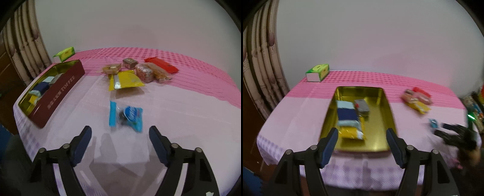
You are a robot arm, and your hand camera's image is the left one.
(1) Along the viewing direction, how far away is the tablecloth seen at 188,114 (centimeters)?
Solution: 14.1
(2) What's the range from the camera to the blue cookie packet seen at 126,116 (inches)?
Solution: 5.4
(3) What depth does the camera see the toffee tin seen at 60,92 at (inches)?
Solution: 8.0
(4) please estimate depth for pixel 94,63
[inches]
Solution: 13.3
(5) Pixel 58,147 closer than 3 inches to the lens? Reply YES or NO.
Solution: NO.
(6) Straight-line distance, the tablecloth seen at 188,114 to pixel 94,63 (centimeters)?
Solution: 35.2
